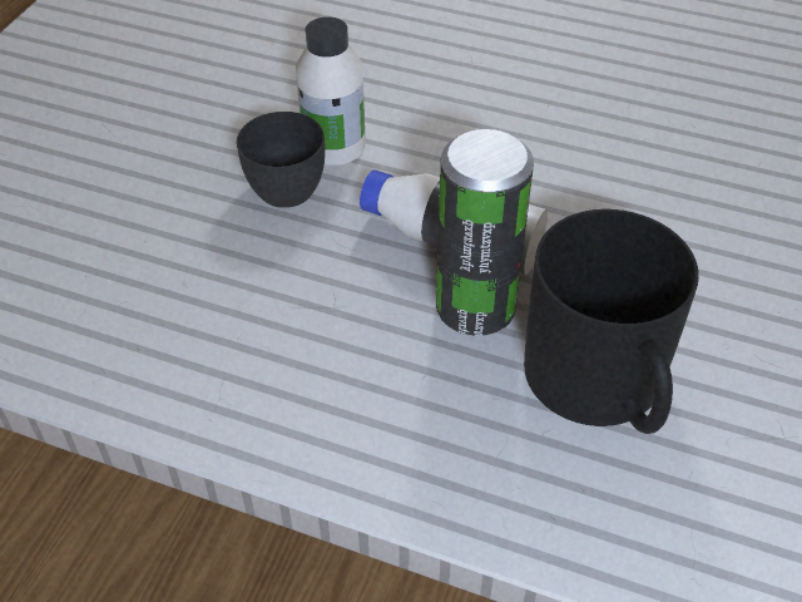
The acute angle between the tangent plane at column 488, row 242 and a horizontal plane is 90 deg.
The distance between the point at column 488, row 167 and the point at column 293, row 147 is 23.4 centimetres.
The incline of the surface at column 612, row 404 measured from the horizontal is 88 deg.
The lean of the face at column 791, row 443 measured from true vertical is 90 deg.
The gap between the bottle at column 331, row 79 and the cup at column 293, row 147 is 0.6 centimetres.
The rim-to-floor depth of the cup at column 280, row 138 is 4.5 centimetres.
